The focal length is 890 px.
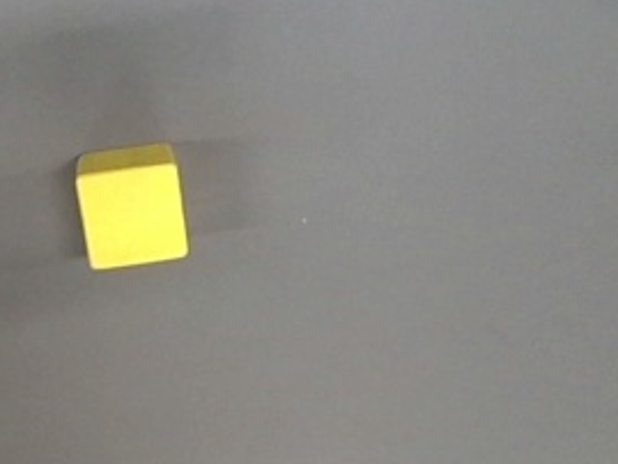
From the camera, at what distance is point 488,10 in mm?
486

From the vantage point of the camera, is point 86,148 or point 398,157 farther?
point 398,157

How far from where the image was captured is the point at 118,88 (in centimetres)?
45.9

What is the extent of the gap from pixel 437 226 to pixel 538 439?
16.2cm

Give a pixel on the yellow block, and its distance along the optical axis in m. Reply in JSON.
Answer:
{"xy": [134, 205], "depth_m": 0.432}

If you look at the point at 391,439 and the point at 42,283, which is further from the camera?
the point at 391,439

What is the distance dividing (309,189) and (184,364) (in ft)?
0.41

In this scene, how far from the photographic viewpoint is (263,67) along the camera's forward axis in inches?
18.56

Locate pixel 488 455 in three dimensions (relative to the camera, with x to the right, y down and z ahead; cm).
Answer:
(11.0, 14.0, 57.6)

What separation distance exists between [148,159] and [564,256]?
9.77 inches

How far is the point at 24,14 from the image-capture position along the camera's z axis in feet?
1.44

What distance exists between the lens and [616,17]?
1.643 ft

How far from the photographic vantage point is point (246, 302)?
511 mm

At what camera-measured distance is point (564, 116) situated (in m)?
0.51

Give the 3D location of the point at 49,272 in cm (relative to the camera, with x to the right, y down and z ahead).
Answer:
(-14.5, 2.2, 48.1)

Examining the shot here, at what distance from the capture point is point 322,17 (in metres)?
0.47

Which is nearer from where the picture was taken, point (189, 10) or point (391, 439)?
point (189, 10)

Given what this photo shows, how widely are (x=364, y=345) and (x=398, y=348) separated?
21 millimetres
